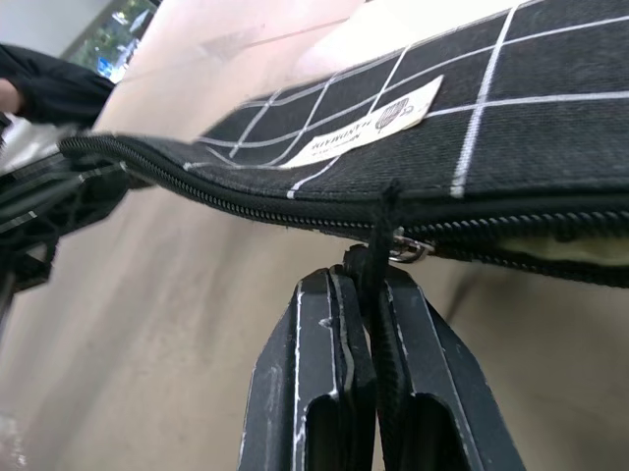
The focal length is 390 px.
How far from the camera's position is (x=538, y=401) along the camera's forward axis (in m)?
0.096

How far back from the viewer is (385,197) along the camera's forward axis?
0.255ft

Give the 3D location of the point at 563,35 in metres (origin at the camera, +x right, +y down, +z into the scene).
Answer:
(0.065, -0.051, 0.099)

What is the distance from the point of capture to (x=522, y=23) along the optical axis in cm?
11.3

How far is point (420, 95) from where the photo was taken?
117 millimetres

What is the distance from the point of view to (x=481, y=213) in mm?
70

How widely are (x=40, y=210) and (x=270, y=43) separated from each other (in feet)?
0.682

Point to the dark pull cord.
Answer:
[386, 217]

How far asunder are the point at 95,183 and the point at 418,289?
0.132 meters

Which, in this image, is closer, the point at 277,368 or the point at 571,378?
the point at 277,368

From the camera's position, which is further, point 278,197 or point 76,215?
point 76,215

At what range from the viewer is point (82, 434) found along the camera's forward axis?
0.800 feet

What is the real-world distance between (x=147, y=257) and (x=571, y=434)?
0.251 m

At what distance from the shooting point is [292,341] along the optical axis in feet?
0.214

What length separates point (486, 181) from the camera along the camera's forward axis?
0.071 meters

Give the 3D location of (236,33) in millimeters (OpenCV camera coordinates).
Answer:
(-65, -178, 340)

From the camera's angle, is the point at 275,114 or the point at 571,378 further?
the point at 275,114

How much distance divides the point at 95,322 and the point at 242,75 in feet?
0.715
